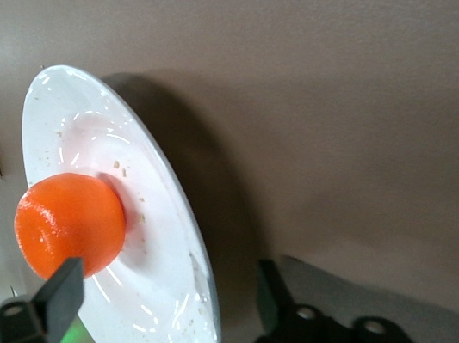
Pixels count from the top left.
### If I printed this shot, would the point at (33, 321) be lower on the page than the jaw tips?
Yes.

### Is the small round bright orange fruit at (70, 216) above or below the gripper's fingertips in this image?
The small round bright orange fruit at (70, 216) appears above the gripper's fingertips in the image.

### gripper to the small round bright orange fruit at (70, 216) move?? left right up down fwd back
The arm brings its fingertips to the small round bright orange fruit at (70, 216) by translating the gripper 6.2 cm to the left, 1.7 cm up and 3.4 cm forward.

